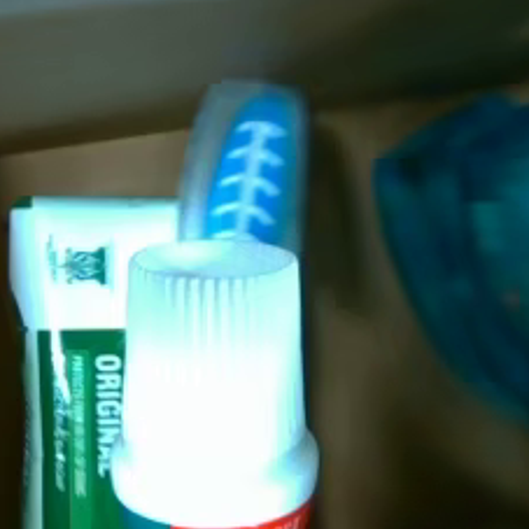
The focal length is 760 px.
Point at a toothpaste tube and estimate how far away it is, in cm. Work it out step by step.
Pixel: (217, 455)
Edge pixels: (119, 496), (307, 513)
Size in pixels = √((307 − 119)² + (513 − 496)²) = 189 px
Actual size ≈ 1.8 cm
Distance = focal length × actual size ÷ size in pixels = 760 × 1.8 ÷ 189 = 7.2 cm
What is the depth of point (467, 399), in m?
0.193
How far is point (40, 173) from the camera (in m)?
0.164
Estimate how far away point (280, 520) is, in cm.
7.0
